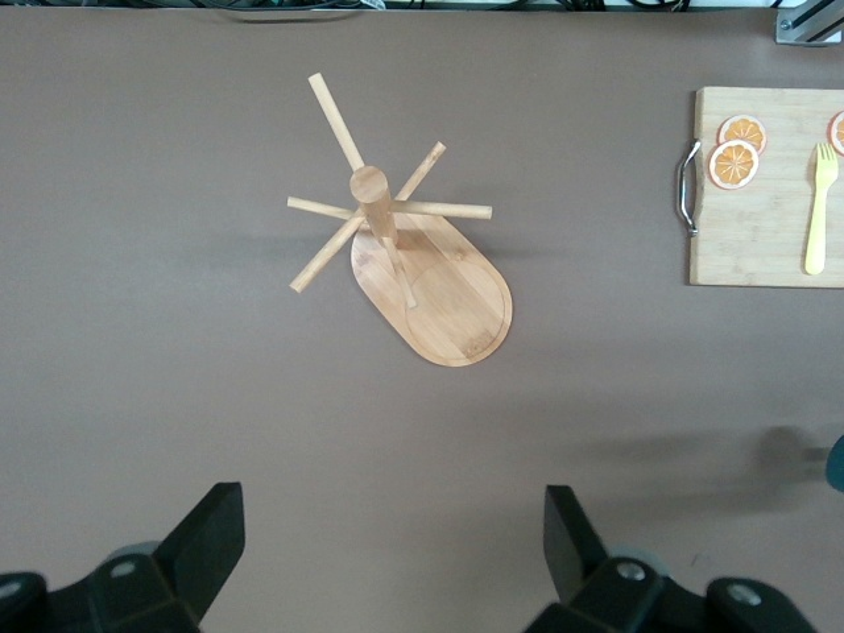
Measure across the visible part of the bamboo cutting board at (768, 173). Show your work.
Physical size ≈ 23.6 cm
Endpoints: (766, 286), (770, 89)
Size in the image = √((770 − 766)² + (286 − 89)²) = 197 px
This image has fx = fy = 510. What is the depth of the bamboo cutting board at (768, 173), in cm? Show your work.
Depth = focal length × physical size / size in the image = 510 × 23.6 / 197 = 61.1 cm
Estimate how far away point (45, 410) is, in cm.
61.1
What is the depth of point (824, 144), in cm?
61.3
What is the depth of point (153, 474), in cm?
61.9
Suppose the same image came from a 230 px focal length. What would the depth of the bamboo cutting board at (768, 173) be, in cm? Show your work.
Depth = focal length × physical size / size in the image = 230 × 23.6 / 197 = 27.6 cm
